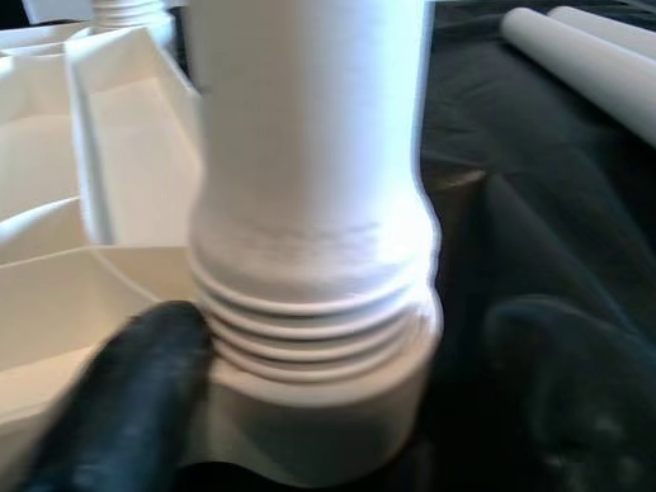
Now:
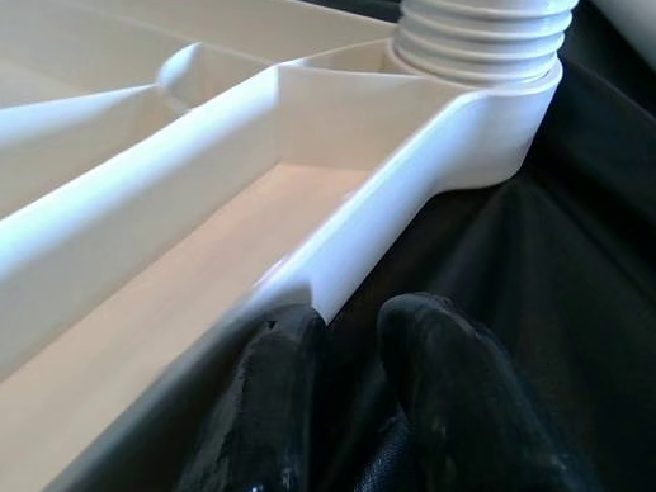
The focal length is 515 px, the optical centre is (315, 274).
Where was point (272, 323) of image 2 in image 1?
on the gripper
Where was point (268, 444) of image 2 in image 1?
on the gripper
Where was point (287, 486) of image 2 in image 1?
on the gripper
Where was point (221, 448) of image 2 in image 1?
on the gripper
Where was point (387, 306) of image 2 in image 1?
on the gripper
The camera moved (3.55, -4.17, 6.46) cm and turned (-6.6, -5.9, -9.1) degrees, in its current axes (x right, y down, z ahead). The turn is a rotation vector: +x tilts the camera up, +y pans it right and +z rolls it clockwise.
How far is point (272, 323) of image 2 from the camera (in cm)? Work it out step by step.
Match in image 1: it moves with the camera, so can't triangulate
Depth by eye ≈ 8.1 cm
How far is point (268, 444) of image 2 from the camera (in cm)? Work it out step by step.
Match in image 1: it moves with the camera, so can't triangulate
Depth by eye ≈ 6.0 cm
